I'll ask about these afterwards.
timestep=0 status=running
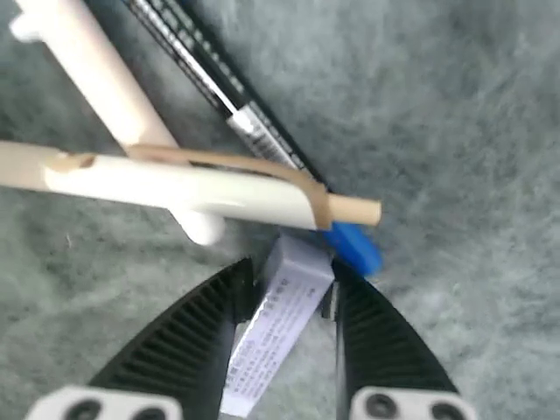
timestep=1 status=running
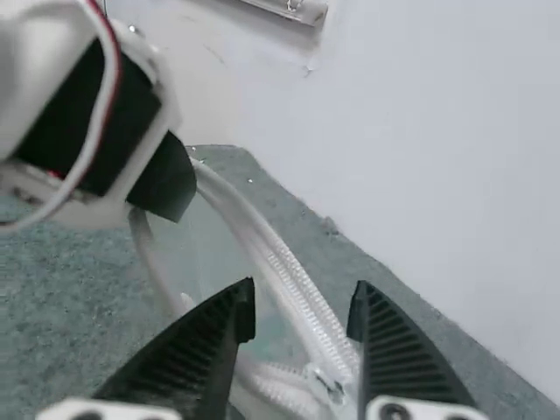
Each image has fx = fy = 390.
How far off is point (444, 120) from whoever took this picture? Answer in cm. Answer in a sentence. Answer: It's about 43.8cm away.
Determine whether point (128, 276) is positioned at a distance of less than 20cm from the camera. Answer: no
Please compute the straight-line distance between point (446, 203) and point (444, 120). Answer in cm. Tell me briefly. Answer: Just about 9.3cm.
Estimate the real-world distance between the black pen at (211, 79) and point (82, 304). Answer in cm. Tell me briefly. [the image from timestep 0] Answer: Around 8.8cm.
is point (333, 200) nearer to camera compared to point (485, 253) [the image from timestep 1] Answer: no
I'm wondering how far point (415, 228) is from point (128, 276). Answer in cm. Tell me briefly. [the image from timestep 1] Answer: approx 32.6cm
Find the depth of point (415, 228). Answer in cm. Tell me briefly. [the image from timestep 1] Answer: Depth: 48.1cm.
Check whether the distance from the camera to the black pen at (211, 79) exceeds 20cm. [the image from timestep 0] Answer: no
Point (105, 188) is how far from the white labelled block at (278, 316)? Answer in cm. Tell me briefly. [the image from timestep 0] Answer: About 6.0cm apart.
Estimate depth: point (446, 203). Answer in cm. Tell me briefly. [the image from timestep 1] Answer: Around 44.9cm.
